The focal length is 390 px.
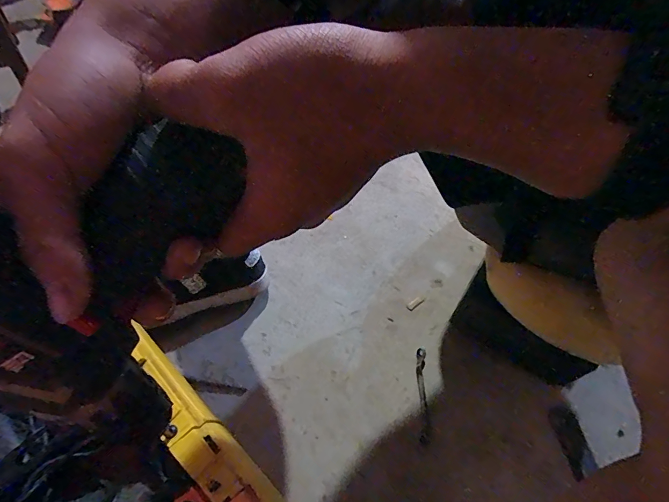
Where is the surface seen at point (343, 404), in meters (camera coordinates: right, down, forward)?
(0.014, 0.224, 0.567)

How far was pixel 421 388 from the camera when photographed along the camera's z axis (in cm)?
58.8

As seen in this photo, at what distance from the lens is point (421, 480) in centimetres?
51.9

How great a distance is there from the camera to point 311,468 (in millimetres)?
507

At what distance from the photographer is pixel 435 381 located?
596 millimetres

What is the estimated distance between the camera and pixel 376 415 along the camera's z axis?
1.845 feet

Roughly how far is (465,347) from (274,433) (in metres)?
0.327

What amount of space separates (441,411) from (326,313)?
229 millimetres

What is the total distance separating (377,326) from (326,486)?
0.245 metres

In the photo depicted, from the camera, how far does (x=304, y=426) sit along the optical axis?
541 millimetres

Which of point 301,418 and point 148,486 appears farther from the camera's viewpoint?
point 301,418

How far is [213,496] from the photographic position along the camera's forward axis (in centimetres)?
24.7

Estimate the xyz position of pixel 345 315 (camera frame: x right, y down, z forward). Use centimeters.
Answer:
(1.8, 11.0, 65.4)

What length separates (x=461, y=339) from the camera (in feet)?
2.115

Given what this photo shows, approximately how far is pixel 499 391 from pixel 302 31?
1.968 feet

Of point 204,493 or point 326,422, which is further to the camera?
point 326,422

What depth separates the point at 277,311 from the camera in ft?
2.108

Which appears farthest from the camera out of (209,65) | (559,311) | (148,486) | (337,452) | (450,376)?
(450,376)

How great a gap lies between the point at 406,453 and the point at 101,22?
22.30 inches

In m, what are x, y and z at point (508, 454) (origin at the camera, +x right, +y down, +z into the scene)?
(0.239, 0.281, 0.541)

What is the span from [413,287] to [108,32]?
617 mm

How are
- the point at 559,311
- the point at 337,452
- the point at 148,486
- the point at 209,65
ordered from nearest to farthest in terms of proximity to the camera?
1. the point at 209,65
2. the point at 148,486
3. the point at 559,311
4. the point at 337,452

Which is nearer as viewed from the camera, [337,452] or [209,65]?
[209,65]
